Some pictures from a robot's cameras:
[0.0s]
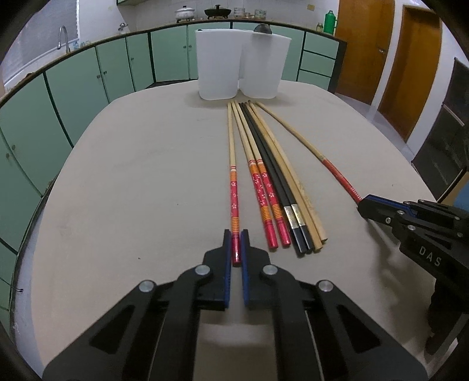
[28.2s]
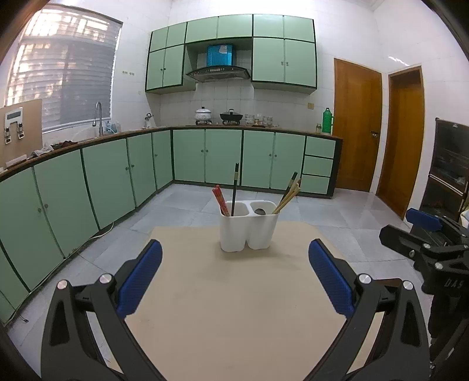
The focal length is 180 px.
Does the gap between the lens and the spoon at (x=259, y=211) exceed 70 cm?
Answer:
no
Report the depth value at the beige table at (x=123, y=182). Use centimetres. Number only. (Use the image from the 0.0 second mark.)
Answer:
15.5
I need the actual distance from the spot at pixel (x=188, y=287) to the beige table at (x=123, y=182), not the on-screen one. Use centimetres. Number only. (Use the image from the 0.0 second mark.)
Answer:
13.9
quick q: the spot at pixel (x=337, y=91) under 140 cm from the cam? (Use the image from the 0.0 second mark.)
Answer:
no
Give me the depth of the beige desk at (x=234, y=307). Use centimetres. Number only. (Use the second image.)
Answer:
30.8
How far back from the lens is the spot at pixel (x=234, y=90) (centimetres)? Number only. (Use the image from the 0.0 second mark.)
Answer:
27.0
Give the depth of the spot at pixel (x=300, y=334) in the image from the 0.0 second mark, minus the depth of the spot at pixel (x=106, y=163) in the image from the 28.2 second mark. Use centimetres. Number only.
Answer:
-113.3
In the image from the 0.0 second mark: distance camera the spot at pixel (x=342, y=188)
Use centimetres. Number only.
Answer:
16.1
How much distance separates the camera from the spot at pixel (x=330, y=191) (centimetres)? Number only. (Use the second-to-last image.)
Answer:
15.7
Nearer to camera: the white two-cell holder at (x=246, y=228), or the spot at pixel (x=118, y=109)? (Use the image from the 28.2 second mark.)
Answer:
white two-cell holder at (x=246, y=228)
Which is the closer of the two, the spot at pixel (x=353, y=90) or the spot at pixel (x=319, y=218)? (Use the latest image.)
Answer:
spot at pixel (x=319, y=218)
